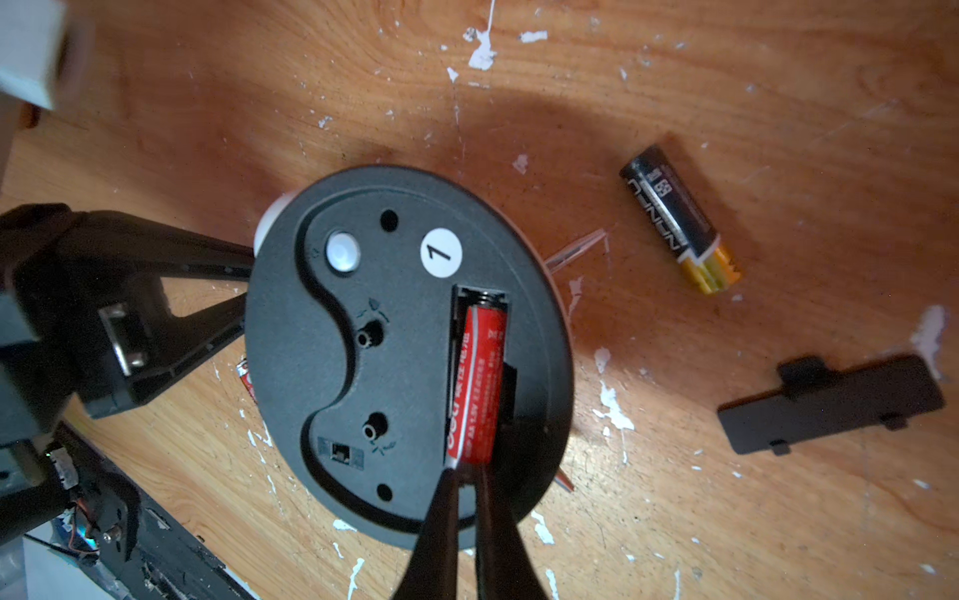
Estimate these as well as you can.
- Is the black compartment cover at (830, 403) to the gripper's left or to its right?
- Hmm, right.
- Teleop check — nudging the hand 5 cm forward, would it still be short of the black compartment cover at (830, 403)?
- No.
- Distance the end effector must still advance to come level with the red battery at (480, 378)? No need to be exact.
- I'd say 1 cm.
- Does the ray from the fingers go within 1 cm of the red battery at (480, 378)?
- No.
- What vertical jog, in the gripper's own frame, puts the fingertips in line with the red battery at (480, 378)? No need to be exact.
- You'd move 3 cm up.
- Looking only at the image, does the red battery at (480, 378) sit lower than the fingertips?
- No.
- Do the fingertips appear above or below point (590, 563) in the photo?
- In the photo, the fingertips are above point (590, 563).
